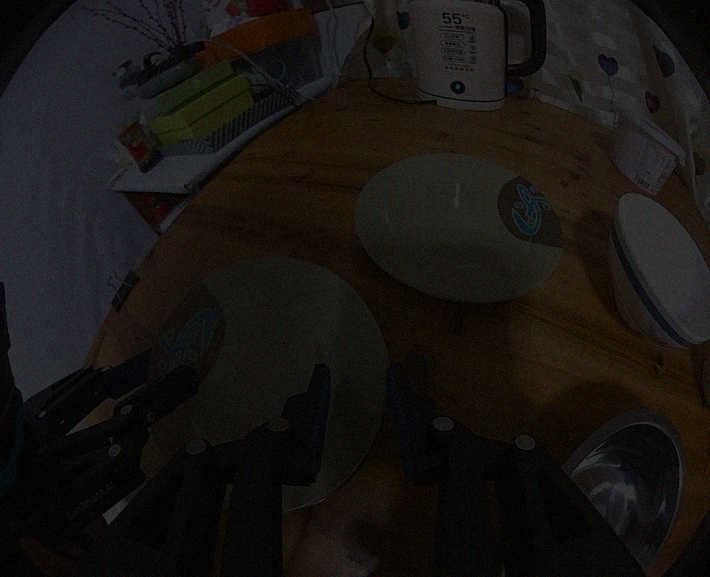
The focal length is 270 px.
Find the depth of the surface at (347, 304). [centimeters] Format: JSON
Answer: {"answer_cm": 14.4}
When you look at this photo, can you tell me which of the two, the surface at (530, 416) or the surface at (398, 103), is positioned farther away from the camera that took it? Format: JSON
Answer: {"answer": "surface at (398, 103)"}
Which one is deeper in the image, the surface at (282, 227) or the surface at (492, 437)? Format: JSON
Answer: {"answer": "surface at (282, 227)"}
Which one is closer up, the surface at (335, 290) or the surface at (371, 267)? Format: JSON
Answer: {"answer": "surface at (335, 290)"}
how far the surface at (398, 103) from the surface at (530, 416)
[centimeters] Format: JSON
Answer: {"answer_cm": 42.1}
